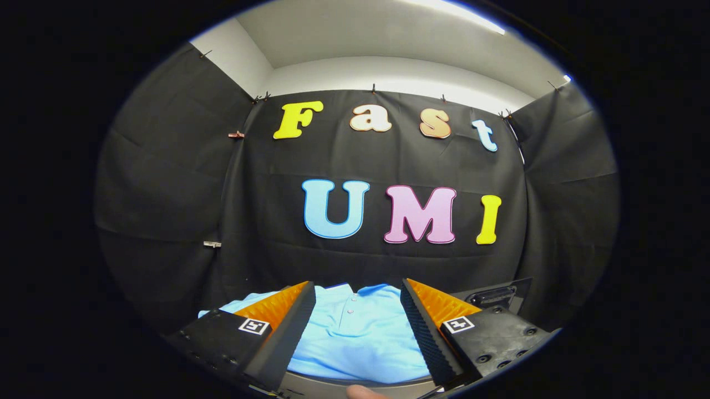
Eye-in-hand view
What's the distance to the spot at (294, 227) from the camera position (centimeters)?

85.4

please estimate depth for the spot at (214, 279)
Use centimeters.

68.4

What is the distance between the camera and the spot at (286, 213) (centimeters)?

86.8

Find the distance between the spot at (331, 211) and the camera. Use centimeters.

86.2

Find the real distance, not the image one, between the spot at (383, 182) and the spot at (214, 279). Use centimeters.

111.9

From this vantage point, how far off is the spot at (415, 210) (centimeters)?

85.4

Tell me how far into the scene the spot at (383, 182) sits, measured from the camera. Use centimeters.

88.5

